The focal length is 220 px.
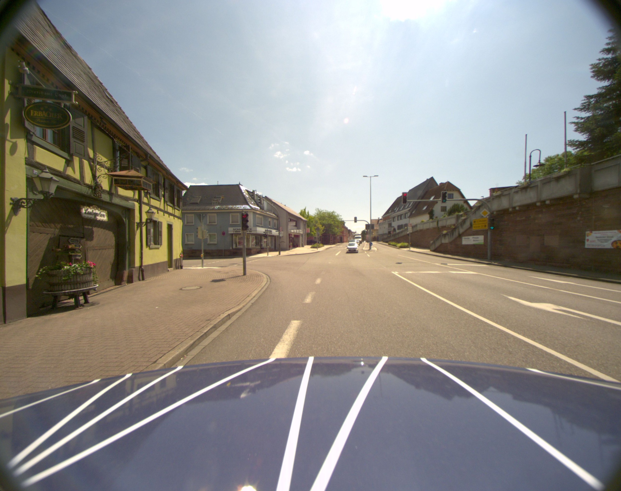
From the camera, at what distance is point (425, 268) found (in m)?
13.8

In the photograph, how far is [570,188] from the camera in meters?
11.5

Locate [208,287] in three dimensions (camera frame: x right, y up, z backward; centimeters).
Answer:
(-434, -165, -916)

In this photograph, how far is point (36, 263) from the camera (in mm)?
5749

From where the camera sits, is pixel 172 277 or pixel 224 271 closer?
pixel 172 277

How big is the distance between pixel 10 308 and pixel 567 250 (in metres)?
22.2

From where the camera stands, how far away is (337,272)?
13.0 metres

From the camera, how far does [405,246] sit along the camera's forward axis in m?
41.6

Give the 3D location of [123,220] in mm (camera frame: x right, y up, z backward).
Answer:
(-8034, 1177, -9328)

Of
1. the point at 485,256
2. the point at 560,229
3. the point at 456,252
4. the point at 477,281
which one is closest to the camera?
the point at 477,281

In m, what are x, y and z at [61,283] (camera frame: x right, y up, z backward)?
(-6.26, -0.88, -5.46)

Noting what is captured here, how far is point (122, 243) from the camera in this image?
9294 millimetres

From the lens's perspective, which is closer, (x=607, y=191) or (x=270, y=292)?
(x=270, y=292)

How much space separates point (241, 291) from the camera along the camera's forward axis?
322 inches

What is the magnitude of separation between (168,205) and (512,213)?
79.1ft

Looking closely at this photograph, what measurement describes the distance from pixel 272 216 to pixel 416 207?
127 ft

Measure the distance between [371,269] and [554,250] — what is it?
10775 millimetres

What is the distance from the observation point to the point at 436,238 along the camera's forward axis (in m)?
35.1

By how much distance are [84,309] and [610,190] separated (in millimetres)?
21243

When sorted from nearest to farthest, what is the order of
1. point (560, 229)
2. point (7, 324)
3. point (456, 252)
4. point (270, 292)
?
point (7, 324)
point (270, 292)
point (560, 229)
point (456, 252)

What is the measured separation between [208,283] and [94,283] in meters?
4.17

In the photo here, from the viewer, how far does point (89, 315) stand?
5.68 metres

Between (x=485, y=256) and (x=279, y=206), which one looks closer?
(x=485, y=256)
